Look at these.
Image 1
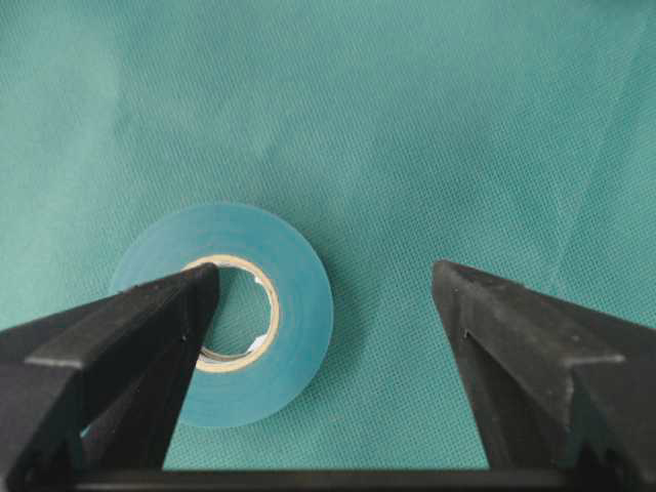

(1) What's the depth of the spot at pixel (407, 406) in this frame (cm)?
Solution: 22.6
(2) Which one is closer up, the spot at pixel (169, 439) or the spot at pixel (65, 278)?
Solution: spot at pixel (169, 439)
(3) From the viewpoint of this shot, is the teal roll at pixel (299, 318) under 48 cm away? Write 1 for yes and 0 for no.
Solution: 1
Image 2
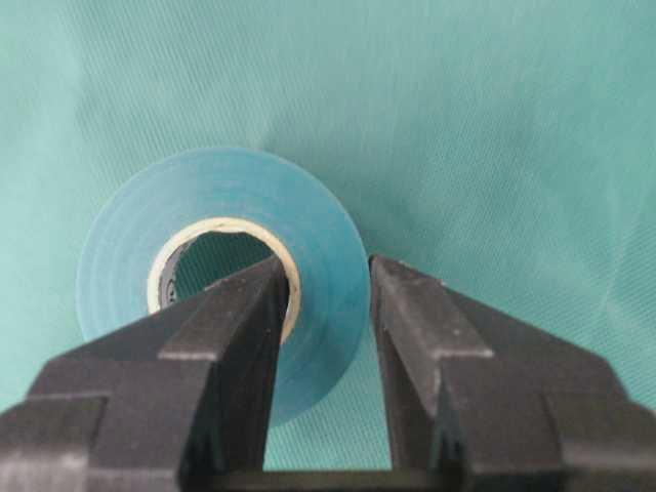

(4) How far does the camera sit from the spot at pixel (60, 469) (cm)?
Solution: 7.9
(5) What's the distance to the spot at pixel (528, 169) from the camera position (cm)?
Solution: 19.4
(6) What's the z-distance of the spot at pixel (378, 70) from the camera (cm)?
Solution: 19.3
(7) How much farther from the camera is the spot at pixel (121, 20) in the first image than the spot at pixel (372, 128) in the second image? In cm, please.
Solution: 4.3
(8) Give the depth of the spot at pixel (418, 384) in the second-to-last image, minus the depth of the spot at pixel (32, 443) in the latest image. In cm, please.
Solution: 14.8
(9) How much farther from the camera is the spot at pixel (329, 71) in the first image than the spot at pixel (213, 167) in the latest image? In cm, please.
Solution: 8.8
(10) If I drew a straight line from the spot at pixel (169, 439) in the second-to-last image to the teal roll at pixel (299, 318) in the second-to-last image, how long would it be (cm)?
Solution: 8.7
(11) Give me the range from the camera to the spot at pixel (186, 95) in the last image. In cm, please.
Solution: 19.1
